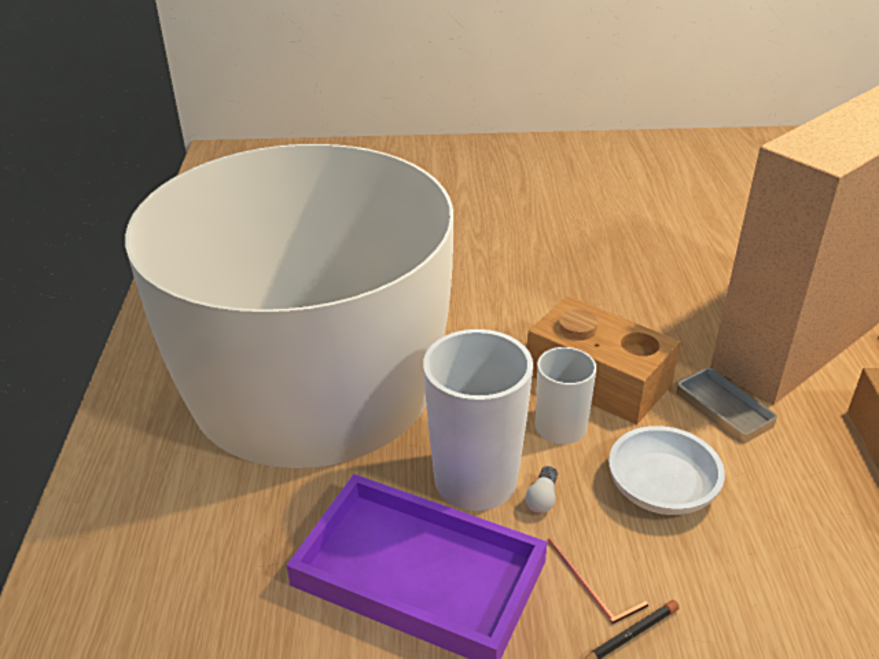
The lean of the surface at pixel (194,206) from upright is 2 deg.
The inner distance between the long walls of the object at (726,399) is 3.7 cm.
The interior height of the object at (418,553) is 1.6 cm.
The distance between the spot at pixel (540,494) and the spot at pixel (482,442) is 7.1 cm.
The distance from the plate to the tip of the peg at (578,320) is 0.9 cm.
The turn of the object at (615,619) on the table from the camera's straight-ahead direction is 27 deg.
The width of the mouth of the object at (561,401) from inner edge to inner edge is 4.4 cm.
